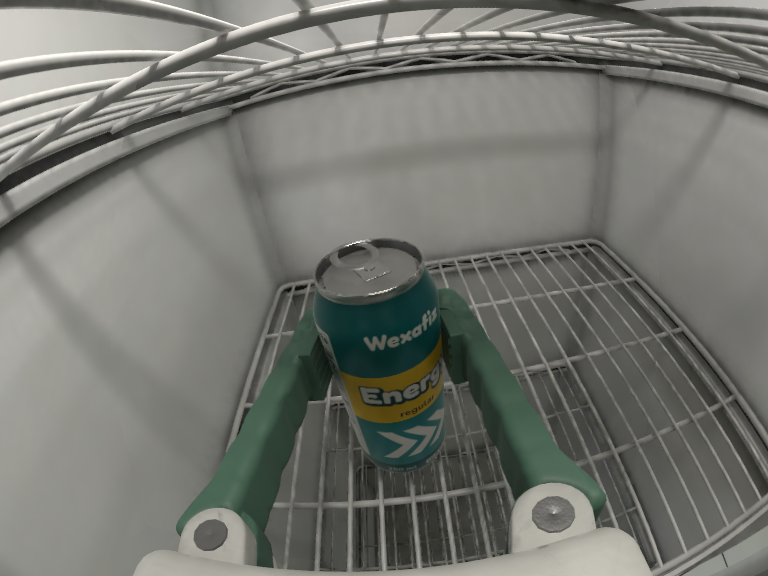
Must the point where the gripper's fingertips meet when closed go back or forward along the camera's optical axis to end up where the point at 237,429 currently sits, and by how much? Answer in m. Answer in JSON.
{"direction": "forward", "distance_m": 0.079}

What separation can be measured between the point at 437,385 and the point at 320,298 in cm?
6.8

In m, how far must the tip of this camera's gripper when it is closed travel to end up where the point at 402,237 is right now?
0.250

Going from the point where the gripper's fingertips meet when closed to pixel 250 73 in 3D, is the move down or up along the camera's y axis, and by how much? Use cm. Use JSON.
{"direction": "up", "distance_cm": 12.6}

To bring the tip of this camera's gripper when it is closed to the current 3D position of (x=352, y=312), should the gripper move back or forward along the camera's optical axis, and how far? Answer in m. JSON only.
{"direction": "back", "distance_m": 0.053}

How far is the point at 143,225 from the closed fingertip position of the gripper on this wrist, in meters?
0.166

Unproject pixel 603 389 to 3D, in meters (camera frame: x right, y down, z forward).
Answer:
(0.325, 0.150, 0.435)

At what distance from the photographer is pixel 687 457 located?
24.0 cm

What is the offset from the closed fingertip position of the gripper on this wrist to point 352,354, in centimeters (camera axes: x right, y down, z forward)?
(-1.2, 0.4, -4.6)

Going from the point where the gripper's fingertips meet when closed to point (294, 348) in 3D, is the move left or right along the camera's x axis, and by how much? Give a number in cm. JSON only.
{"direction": "left", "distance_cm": 3.8}

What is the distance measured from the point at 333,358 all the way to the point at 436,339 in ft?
0.141

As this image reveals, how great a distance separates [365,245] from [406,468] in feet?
0.408

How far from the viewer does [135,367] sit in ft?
0.534

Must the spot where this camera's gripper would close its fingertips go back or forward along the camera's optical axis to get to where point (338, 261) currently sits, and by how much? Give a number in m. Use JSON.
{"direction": "back", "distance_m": 0.032}

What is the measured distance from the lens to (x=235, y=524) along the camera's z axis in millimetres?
64

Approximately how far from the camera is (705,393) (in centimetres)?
22.4

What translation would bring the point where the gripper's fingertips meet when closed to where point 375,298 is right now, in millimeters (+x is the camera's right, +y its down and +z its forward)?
(-3, -17, -56)

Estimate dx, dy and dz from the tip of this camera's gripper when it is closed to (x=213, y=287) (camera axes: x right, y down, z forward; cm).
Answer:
(-14.4, -2.1, 9.6)

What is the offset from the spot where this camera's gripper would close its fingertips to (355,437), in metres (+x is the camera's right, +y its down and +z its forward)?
(-0.056, 0.272, 0.466)

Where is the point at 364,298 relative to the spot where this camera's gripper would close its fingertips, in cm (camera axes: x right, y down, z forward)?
(-0.7, -1.7, -5.7)
